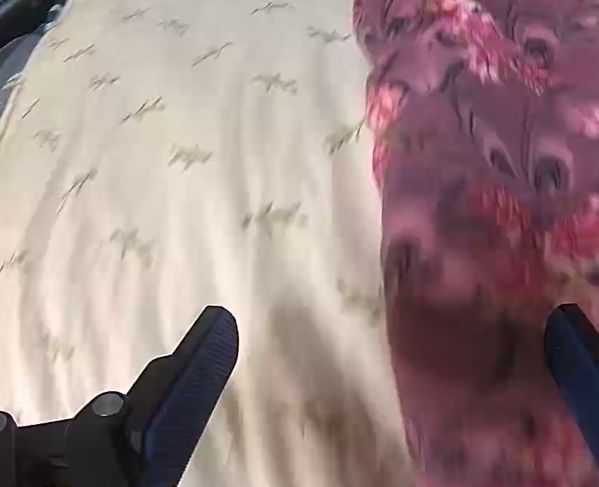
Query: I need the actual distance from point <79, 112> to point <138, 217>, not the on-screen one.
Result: Approximately 9.5 cm.
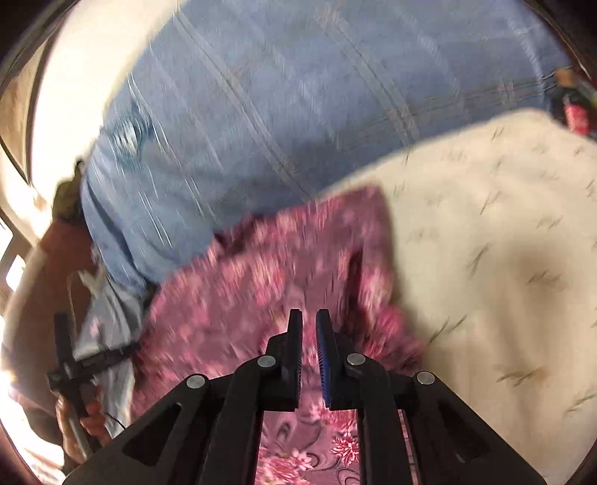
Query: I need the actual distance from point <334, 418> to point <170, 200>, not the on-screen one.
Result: Approximately 38.7 cm.
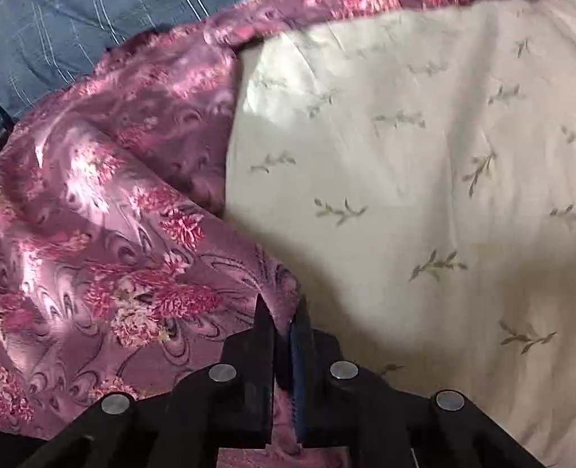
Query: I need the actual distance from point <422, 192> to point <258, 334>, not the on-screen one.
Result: Approximately 8.8 cm.
